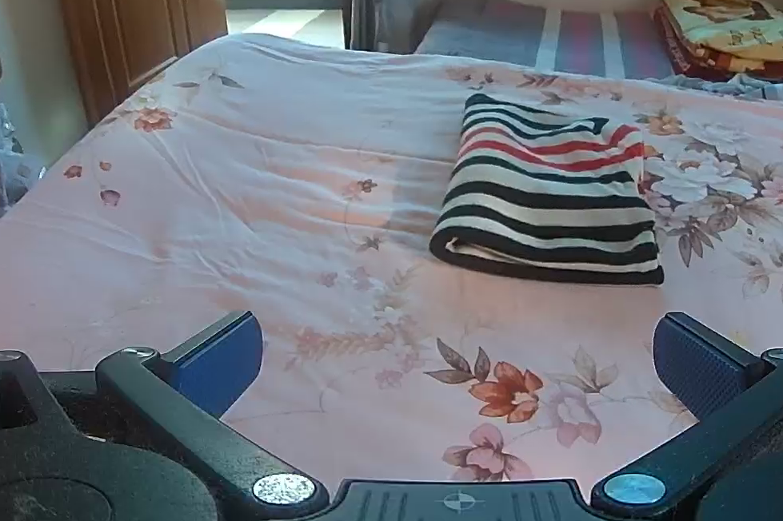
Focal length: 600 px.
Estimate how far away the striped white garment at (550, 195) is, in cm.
60.9
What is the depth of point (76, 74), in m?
1.93
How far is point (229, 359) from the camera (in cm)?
11.9
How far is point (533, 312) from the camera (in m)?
0.51
